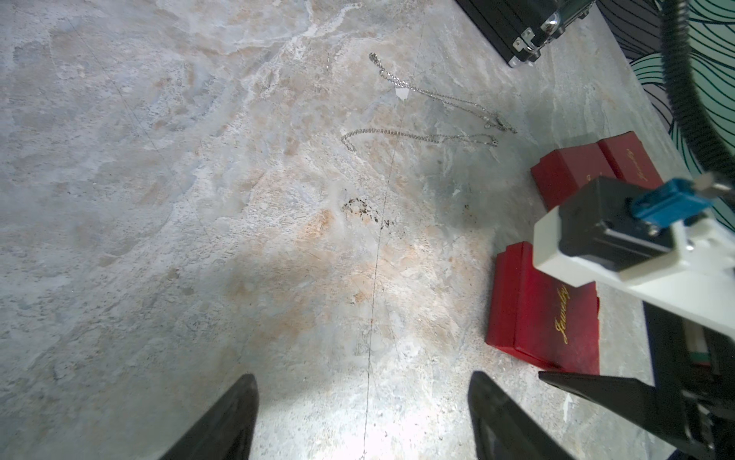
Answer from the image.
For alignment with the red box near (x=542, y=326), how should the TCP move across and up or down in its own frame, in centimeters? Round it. 14 centimeters to the right and 6 centimeters down
